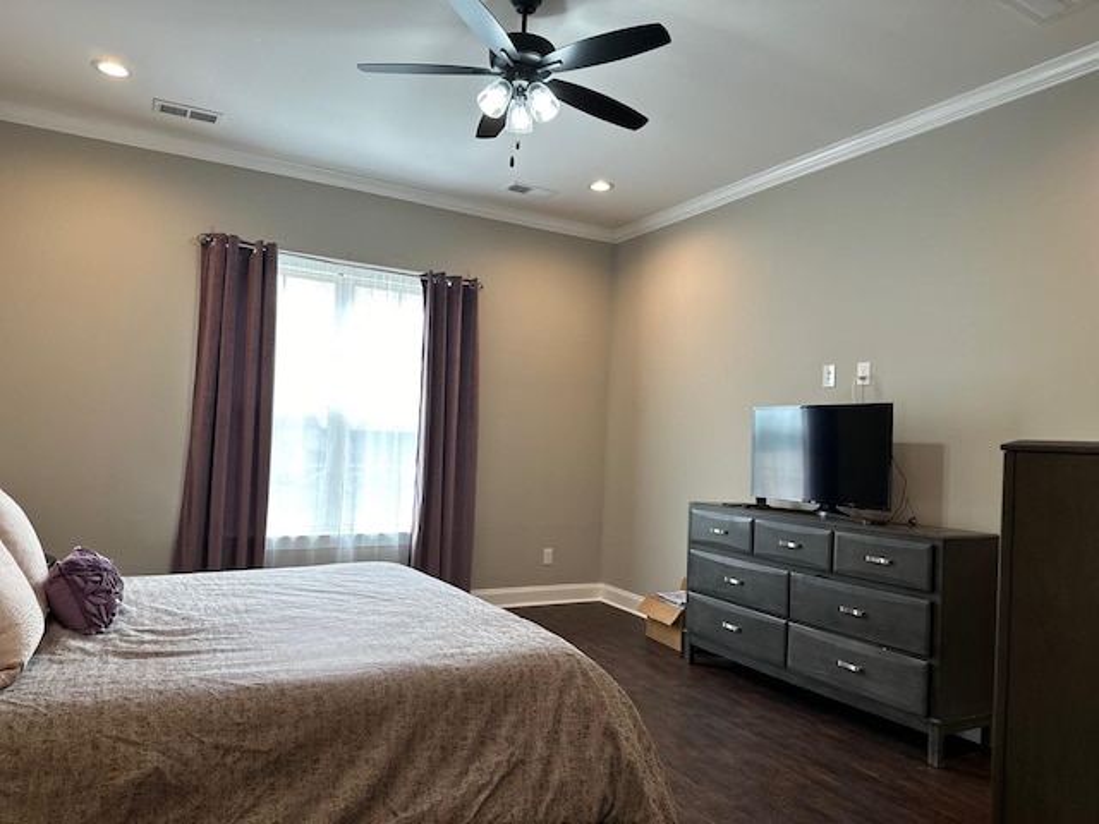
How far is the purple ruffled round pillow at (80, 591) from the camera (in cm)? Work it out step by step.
Opposite edges: (84, 547), (84, 634)
Physical size ≈ 25.5 cm
Size in the image = 634 - 547 = 87 px
Focal length ≈ 750 px
Depth = focal length × physical size / size in the image = 750 × 25.5 / 87 = 219.8 cm
